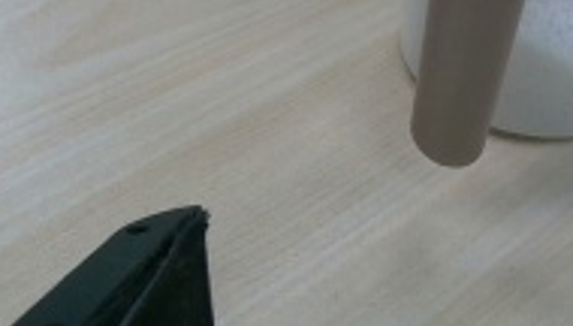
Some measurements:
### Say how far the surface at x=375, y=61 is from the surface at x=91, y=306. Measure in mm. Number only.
145

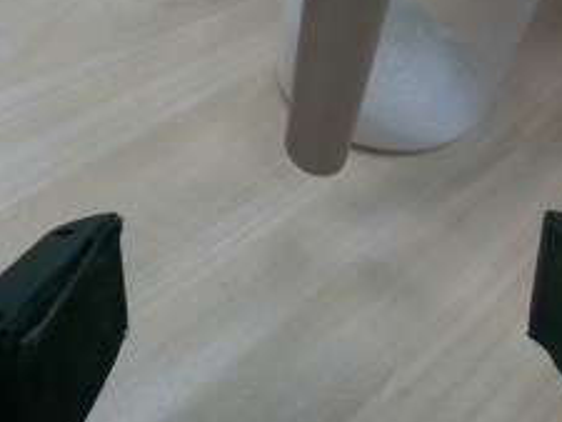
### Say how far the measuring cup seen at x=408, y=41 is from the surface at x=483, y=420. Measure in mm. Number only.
99

